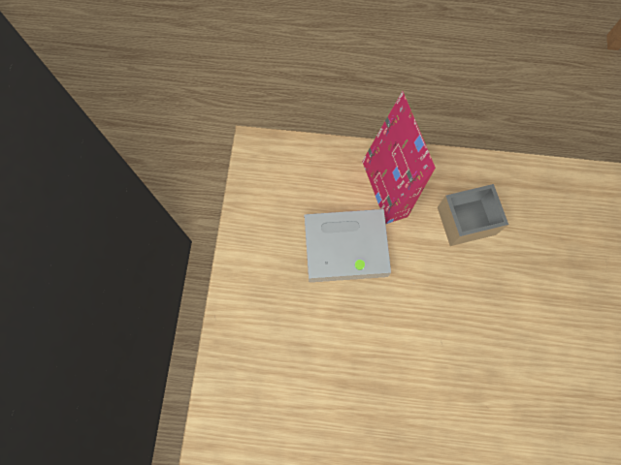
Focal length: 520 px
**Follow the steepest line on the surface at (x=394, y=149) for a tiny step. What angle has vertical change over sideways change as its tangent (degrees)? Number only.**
79

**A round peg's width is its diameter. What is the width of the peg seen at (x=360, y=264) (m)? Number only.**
0.016

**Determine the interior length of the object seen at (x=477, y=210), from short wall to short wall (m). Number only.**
0.069

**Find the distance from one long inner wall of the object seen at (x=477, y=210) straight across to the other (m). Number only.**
0.058

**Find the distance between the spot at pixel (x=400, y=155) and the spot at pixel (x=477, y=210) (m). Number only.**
0.202

